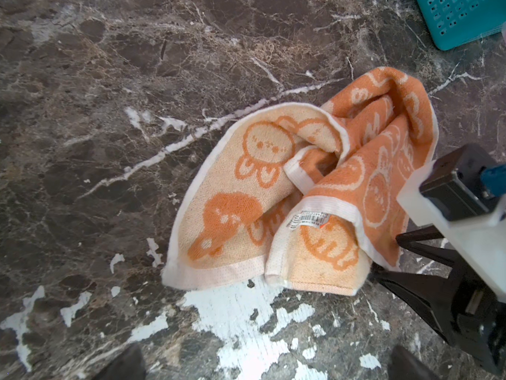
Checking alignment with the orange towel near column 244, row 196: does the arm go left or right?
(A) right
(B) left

B

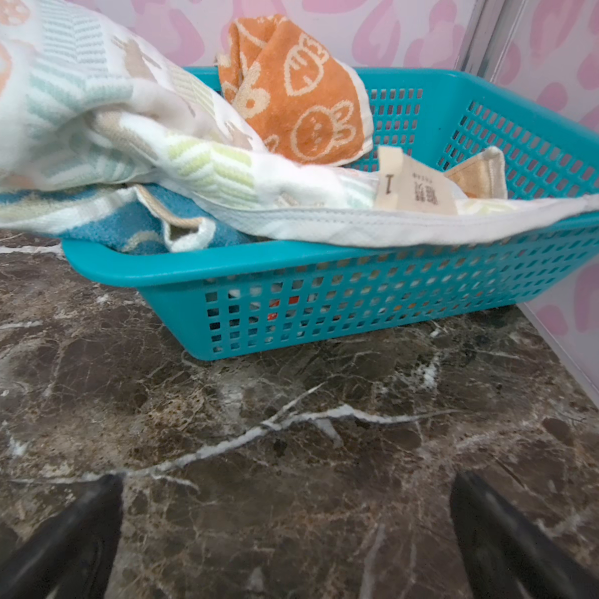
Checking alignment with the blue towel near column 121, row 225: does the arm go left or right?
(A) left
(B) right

A

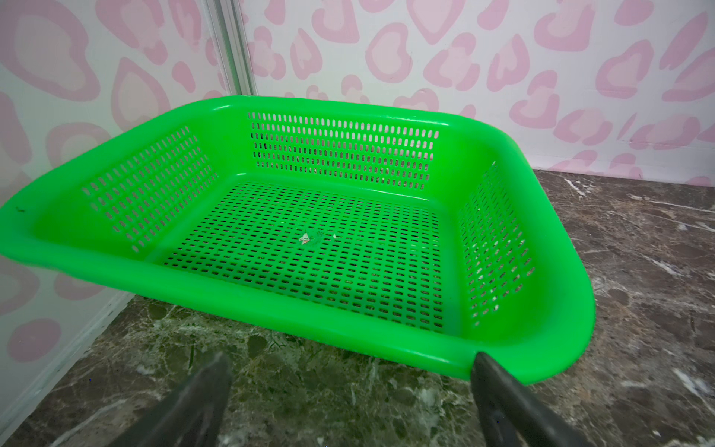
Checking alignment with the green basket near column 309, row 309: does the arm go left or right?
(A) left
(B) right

A

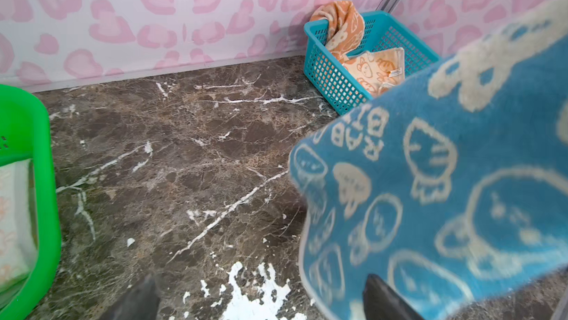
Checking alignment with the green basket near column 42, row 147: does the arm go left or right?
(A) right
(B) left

B

